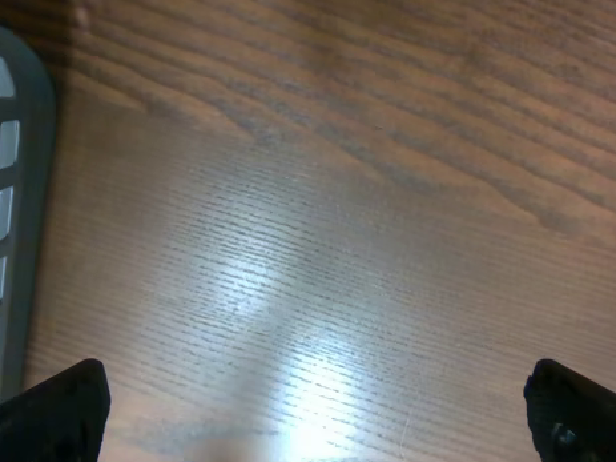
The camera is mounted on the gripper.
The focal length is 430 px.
How much distance separates the camera from point [354, 285], in centimetres?
Roughly 25.6 centimeters.

Estimate how far from the lens point [294, 231] is. Measure in centimetres.
Point [294, 231] sits about 24.9 centimeters away.

Let me know the depth of point [217, 253]. Measure in centimetres.
Maybe 25.7 centimeters.

Find the depth of point [33, 199]. Measure in centimetres.
Close to 23.4 centimeters.

